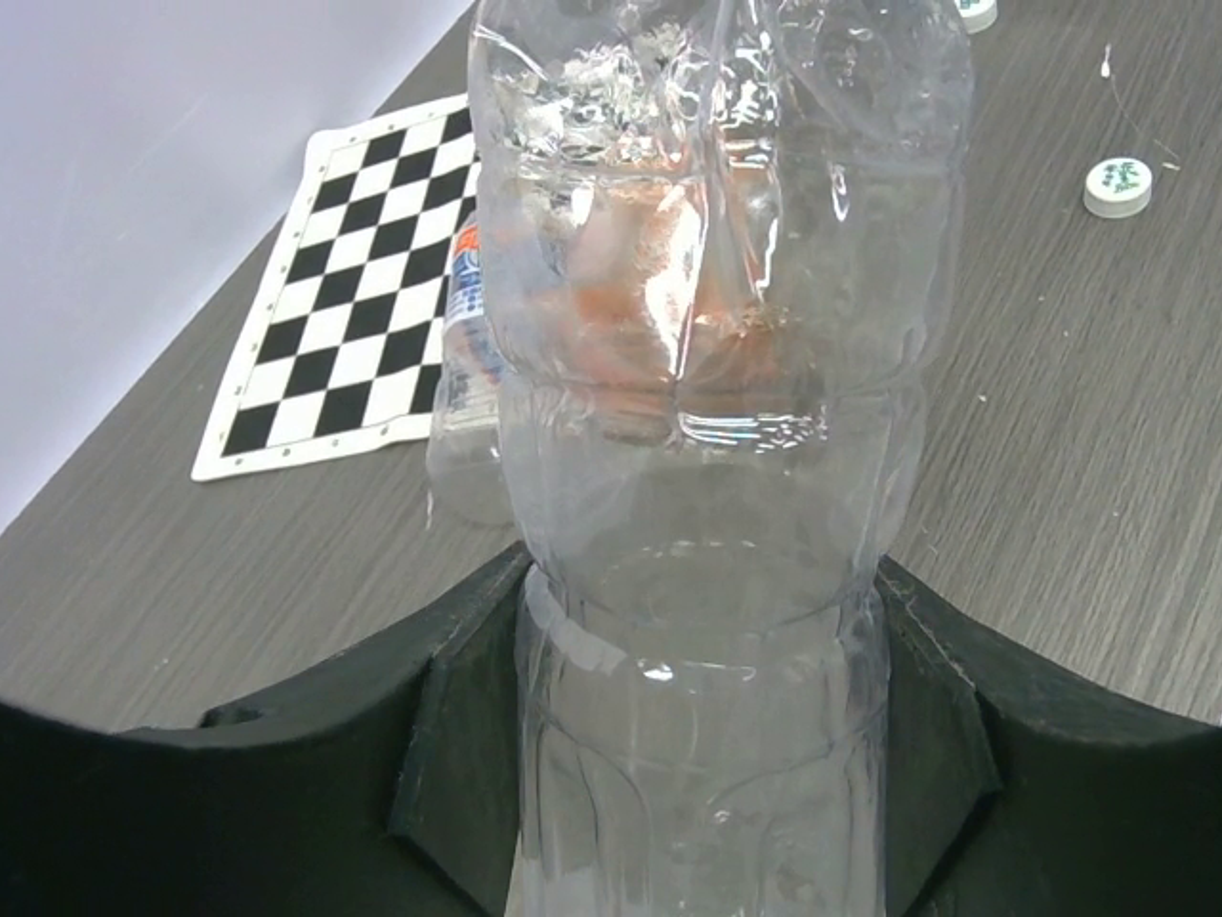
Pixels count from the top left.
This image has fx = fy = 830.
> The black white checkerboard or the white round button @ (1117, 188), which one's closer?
white round button
